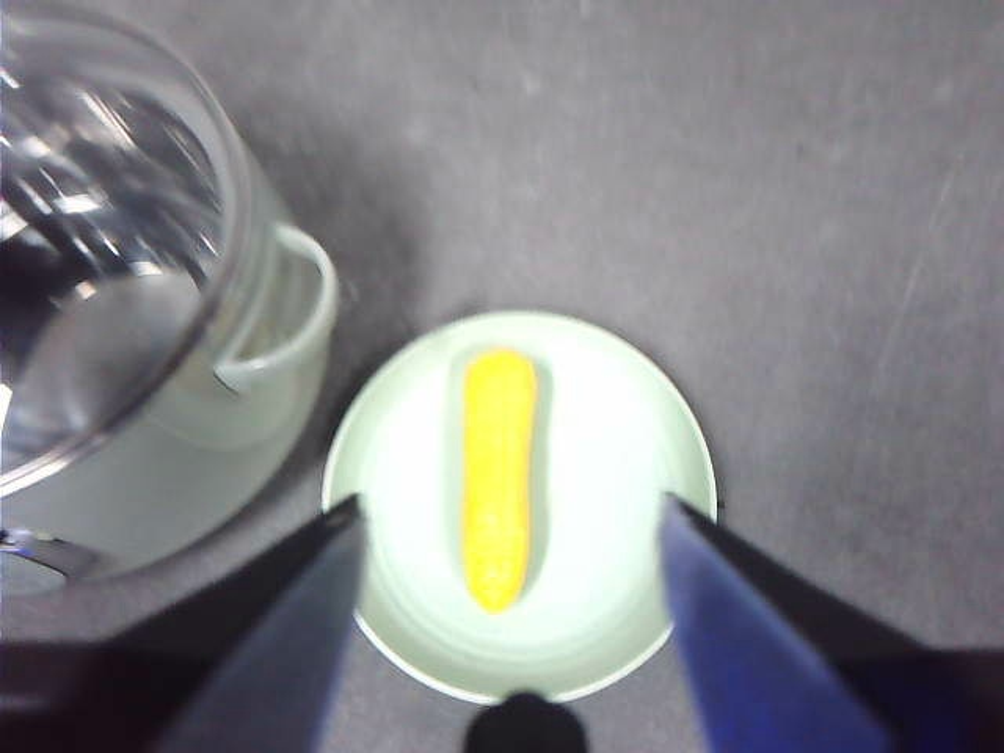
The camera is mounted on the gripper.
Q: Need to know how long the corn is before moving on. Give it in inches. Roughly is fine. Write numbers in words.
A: Five inches
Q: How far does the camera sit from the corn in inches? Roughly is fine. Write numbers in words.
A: Fourteen inches
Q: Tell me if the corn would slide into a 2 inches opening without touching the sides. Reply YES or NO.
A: YES
